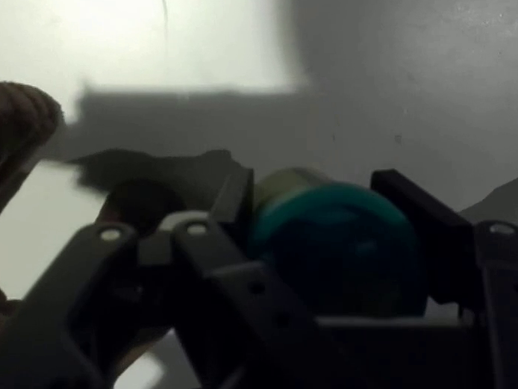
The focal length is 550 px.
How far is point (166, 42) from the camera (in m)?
0.217
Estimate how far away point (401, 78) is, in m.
0.227
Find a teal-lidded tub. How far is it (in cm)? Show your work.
Position in the image: (342, 255)
Edge pixels: (251, 224), (427, 274)
Apparent span = √((427 - 251)² + (274 - 224)²) = 183 px
True span ≈ 4.5 cm
Distance from the camera = focal length · true span / apparent span = 550 · 4.5 / 183 = 13.5 cm
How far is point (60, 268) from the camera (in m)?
0.109
